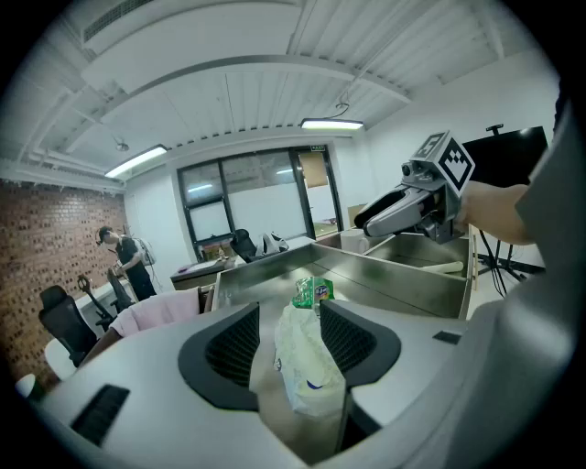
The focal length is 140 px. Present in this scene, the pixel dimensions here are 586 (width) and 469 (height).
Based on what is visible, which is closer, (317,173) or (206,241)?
(206,241)

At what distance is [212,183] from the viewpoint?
267.4 cm

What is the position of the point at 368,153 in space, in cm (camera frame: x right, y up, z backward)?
(205.7, 209.4, -311.4)

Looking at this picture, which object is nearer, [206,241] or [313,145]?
[206,241]

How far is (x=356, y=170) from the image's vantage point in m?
3.296

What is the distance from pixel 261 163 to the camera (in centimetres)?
293.0

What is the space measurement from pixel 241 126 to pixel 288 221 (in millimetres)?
2220

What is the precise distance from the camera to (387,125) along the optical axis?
2.364 metres

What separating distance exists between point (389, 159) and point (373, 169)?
0.554 m

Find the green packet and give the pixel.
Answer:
(313, 292)

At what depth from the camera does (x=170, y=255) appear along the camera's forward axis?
221.2cm

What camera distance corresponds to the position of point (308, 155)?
3223 millimetres

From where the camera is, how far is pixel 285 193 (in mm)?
3131

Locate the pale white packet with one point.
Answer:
[307, 376]

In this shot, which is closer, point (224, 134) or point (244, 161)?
point (224, 134)

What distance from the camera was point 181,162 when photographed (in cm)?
227.1

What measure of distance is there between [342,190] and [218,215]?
3014 mm

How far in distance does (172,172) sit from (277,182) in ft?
7.515

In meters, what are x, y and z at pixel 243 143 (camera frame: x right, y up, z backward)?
(-1.008, 1.860, -2.525)
